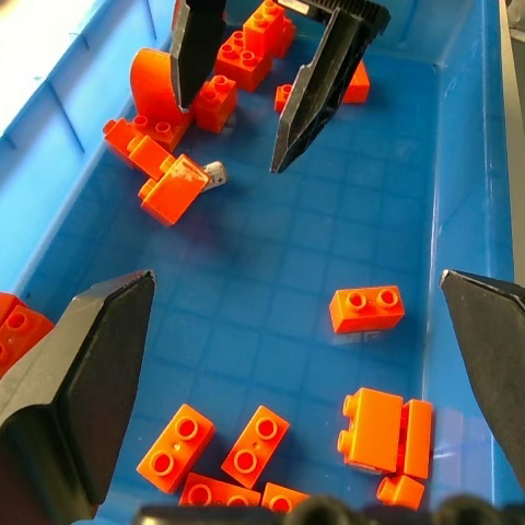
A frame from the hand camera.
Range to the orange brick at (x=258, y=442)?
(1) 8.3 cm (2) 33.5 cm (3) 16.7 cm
3

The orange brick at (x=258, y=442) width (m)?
0.014 m

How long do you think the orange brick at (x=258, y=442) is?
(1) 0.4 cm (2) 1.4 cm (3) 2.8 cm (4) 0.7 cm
3

